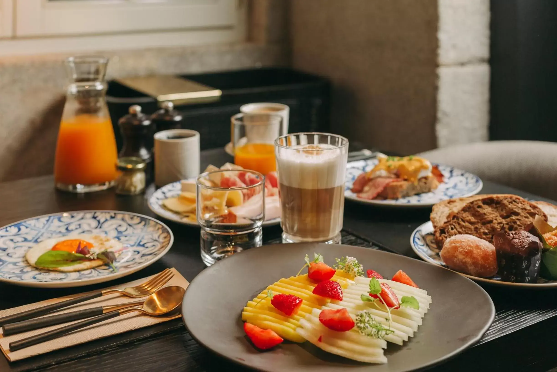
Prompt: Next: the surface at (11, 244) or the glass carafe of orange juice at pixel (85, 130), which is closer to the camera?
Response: the surface at (11, 244)

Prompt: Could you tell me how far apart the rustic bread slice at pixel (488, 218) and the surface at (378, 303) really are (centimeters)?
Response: approximately 28.0 centimetres

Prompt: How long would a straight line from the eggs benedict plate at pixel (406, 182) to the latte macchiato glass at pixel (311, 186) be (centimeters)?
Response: approximately 24.5 centimetres

